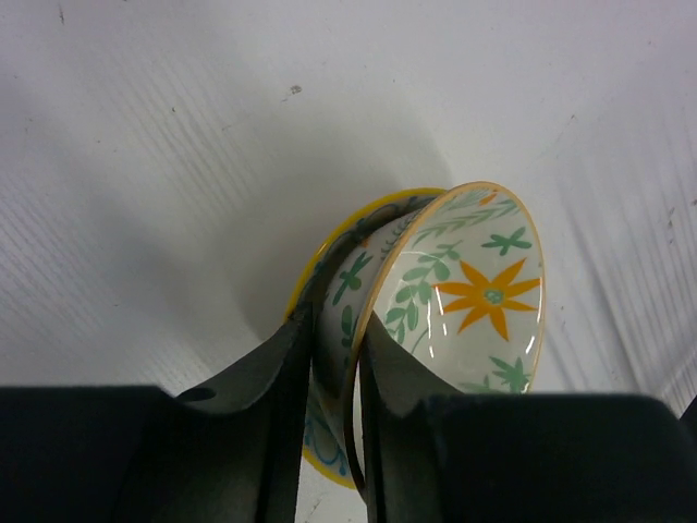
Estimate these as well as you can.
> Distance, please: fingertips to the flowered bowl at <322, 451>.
1.6 in
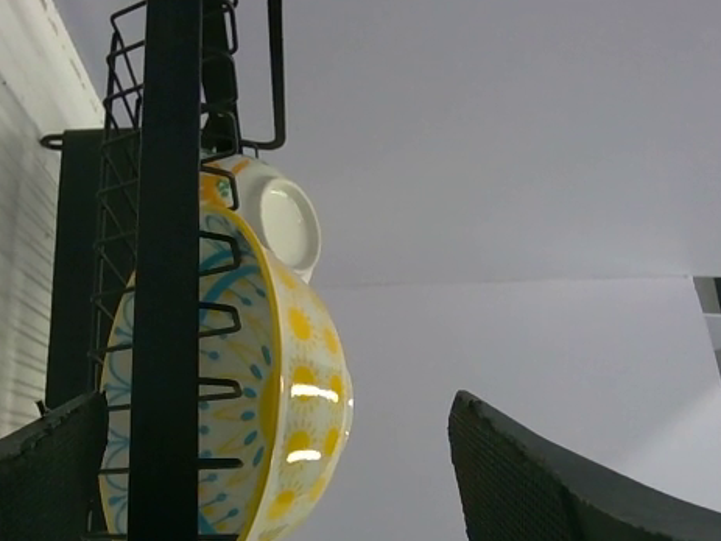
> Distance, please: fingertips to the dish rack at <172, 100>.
4.2 in
